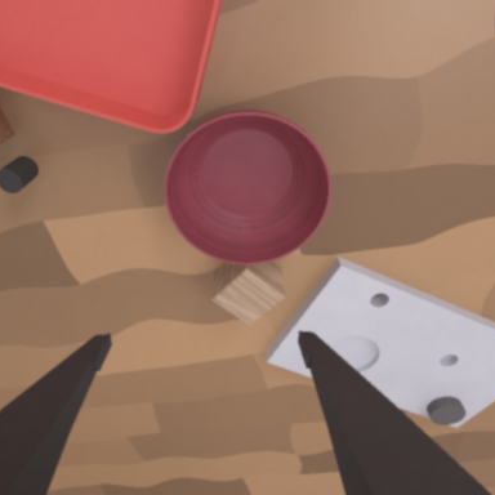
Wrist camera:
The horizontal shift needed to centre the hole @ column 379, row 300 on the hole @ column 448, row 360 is 4.0 inches.
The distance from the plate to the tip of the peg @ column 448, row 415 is 0.4 inches.
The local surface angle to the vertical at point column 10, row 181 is 89 deg.
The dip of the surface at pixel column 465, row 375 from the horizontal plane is 0 deg.
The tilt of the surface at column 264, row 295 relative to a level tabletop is 1 deg.
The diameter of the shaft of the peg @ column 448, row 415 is 1.3 inches.
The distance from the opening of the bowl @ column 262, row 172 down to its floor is 1.4 inches.
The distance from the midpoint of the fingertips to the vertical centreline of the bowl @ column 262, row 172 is 1.3 inches.
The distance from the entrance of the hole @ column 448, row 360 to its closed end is 0.3 inches.
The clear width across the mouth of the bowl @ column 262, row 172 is 3.9 inches.
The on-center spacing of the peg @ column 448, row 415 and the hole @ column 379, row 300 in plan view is 6.4 inches.
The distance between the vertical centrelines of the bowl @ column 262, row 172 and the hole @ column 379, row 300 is 5.9 inches.
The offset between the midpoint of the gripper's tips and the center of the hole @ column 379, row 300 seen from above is 5.8 inches.
